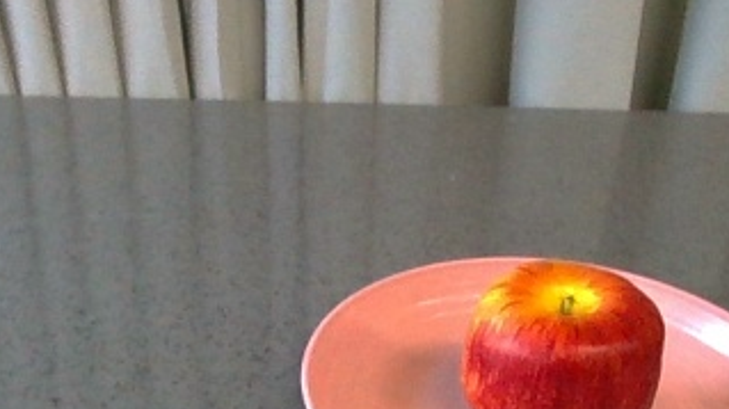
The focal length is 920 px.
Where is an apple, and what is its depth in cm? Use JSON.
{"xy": [567, 337], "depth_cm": 30.4}
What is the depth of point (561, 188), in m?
0.58
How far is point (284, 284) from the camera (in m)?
0.47
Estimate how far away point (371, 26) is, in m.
0.69
